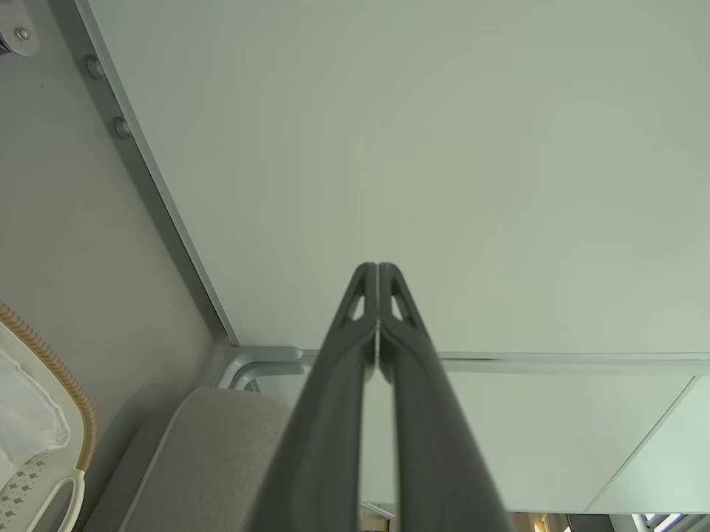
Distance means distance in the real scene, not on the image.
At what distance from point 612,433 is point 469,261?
780 mm

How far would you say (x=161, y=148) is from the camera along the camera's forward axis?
0.598 metres

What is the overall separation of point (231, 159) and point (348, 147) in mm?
199

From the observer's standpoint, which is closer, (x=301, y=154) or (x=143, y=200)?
(x=301, y=154)

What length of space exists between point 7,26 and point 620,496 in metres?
1.957

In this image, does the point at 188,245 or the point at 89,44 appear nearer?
the point at 89,44

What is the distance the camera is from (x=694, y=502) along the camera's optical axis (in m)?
1.249

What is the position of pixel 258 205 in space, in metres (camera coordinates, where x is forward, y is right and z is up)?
(0.651, -0.171, 0.110)

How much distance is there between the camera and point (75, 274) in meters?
0.556

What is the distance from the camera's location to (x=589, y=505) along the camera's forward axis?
132.7 centimetres

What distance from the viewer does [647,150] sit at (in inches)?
19.51

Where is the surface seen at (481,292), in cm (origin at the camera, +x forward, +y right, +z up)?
(72.8, 26.0, -5.4)

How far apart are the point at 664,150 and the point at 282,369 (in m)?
0.918

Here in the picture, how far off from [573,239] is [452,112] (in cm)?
31.9

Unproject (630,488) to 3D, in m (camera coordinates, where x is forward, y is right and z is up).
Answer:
(1.203, 0.960, -0.778)

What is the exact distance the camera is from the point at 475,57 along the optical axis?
0.454 m

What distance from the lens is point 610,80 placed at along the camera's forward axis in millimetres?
445

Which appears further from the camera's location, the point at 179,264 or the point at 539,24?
the point at 179,264

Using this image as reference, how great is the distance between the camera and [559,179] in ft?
1.792

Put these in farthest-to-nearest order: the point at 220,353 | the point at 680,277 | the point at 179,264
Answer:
1. the point at 220,353
2. the point at 179,264
3. the point at 680,277

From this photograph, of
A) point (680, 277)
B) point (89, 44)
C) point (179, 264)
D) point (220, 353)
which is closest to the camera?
point (89, 44)

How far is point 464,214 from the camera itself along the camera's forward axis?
0.612 metres

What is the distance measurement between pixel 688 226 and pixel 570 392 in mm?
512
